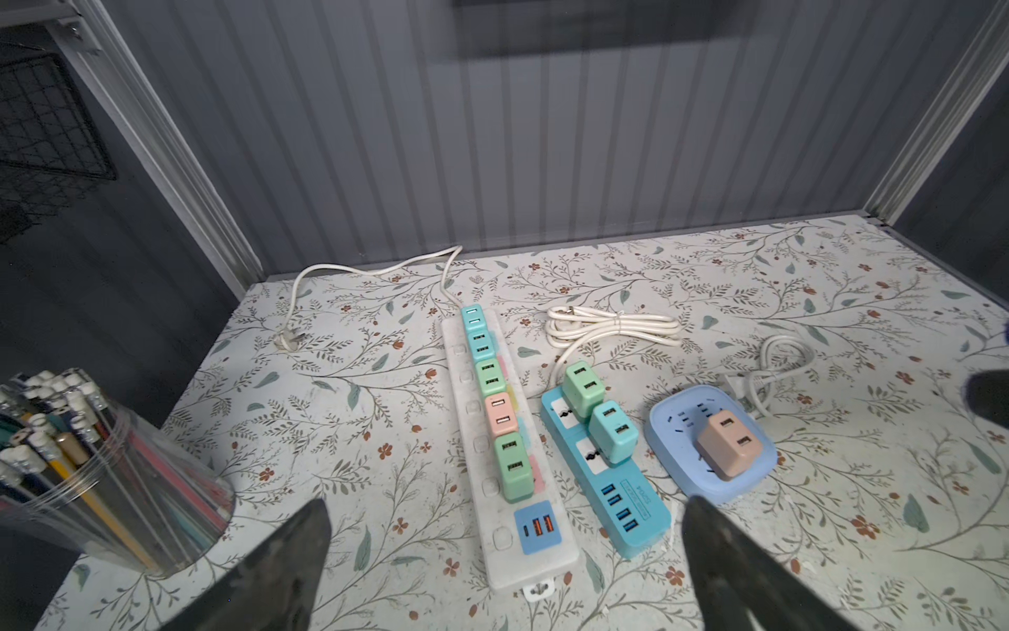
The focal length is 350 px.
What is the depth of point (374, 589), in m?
0.309
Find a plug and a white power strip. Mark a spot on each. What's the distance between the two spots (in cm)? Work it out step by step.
Plug: at (611, 428), depth ≈ 31.6 cm
White power strip: at (516, 570), depth ≈ 28.6 cm
Difference across the image ≈ 13.0 cm
Depth difference = 31.6 - 28.6 = 3.0 cm
Distance = √(difference across the image² + depth difference²) = √(13.0² + 3.0²) = 13.3 cm
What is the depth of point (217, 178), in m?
0.557
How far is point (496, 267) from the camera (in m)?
0.614
